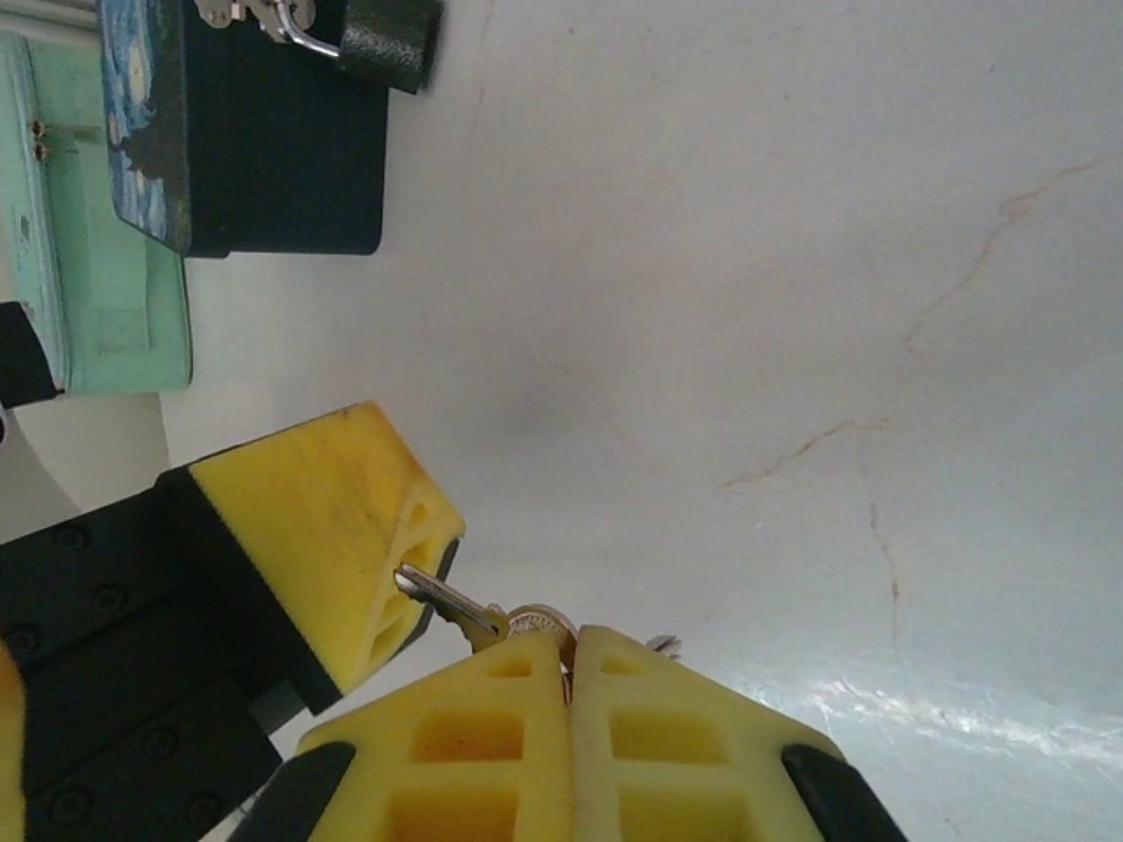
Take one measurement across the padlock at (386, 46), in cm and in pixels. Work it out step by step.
Actual size ≈ 4.5 cm
Edges: (300, 46), (436, 46)
Size in the image = 436 − 300 = 136 px
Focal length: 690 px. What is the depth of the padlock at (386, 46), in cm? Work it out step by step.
Depth = focal length × actual size ÷ size in the image = 690 × 4.5 ÷ 136 = 22.8 cm
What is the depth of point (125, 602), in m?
0.138
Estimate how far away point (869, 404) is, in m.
0.139
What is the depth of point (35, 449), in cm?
62.6
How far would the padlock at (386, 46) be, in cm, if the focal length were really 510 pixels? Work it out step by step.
Depth = focal length × actual size ÷ size in the image = 510 × 4.5 ÷ 136 = 16.9 cm
